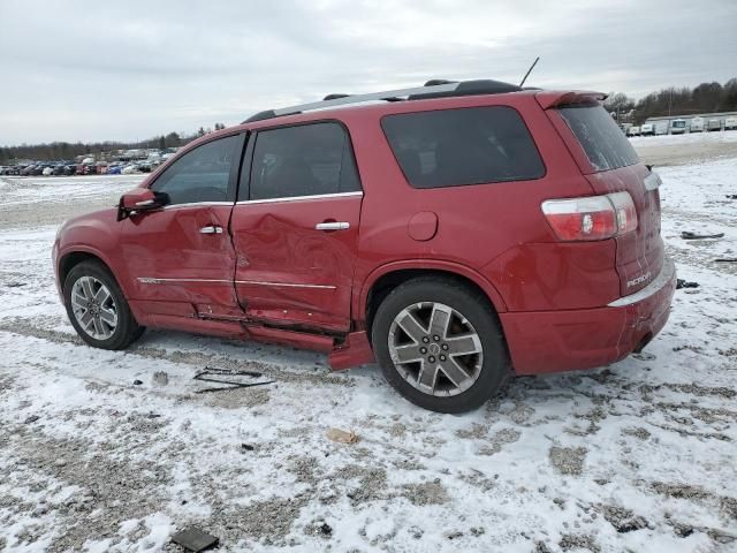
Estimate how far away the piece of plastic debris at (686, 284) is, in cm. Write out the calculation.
Edges: (676, 283), (699, 285)
Actual size ≈ 23.3 cm
Size in the image = √((699 − 676)² + (285 − 283)²) = 23 px
Focal length ≈ 570 px
Depth = focal length × actual size ÷ size in the image = 570 × 23.3 ÷ 23 = 577.4 cm
